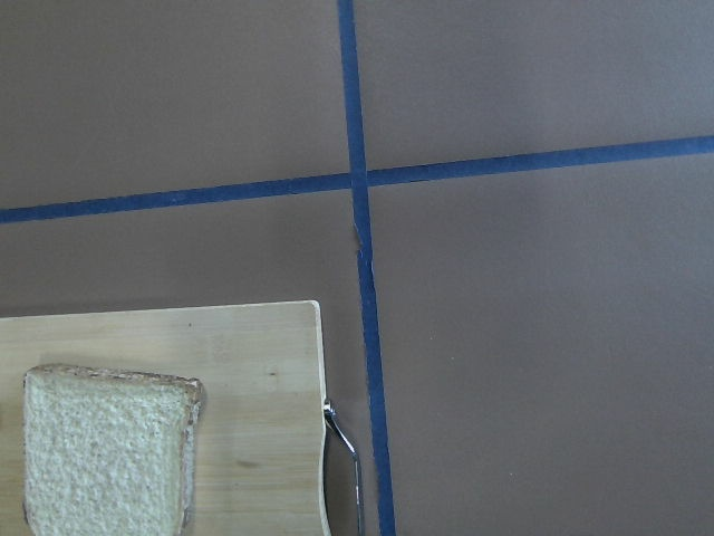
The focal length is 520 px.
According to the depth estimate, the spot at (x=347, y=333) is 13.1 inches from the camera.
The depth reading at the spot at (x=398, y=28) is 13.0 inches.
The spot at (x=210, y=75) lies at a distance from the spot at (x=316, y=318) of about 6.9 inches.
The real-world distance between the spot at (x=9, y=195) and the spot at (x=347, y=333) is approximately 9.9 inches.
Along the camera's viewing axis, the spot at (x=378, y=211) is 13.1 inches out.
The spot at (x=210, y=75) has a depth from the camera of 13.5 inches.
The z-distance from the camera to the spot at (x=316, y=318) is 12.7 inches.
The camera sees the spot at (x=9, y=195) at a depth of 14.0 inches.
